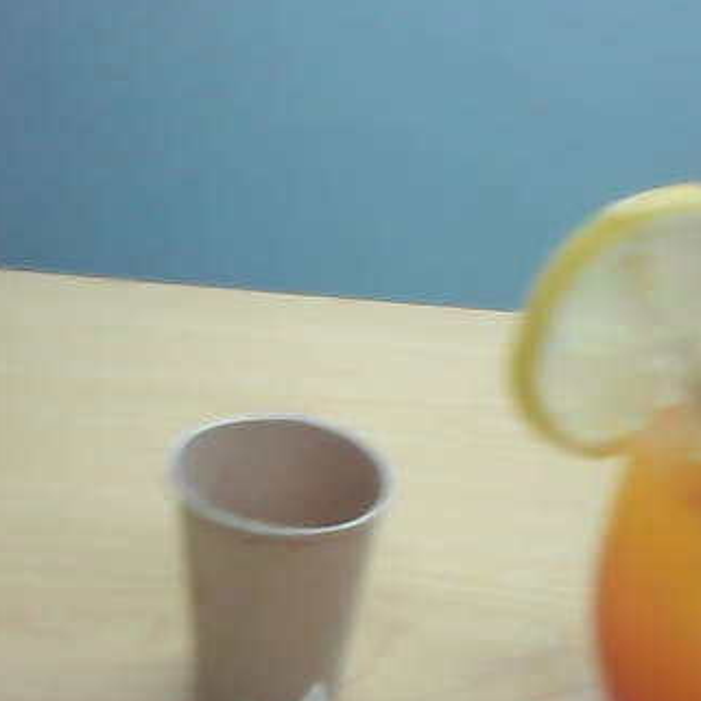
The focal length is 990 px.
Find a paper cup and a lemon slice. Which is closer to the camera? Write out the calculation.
Paper cup: pixel (282, 492), depth ≈ 36.5 cm
Lemon slice: pixel (691, 300), depth ≈ 17.4 cm
Depths: 17.4 < 36.5
Closer: lemon slice
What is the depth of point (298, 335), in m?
0.666
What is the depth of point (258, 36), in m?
0.655
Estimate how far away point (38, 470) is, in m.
0.484
